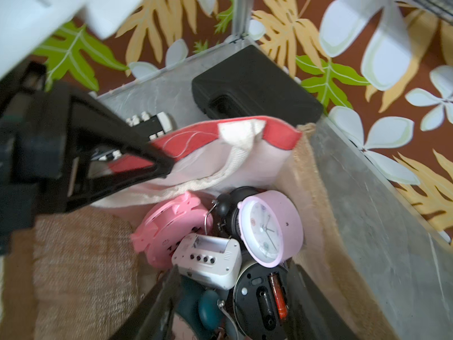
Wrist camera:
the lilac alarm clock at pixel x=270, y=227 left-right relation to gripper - right
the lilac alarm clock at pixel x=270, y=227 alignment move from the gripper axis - 5.1 centimeters right / 8.0 centimeters down
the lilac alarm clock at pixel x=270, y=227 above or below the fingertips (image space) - above
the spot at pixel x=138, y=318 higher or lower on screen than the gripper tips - lower
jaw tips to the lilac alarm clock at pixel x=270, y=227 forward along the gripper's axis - 12.1 centimeters
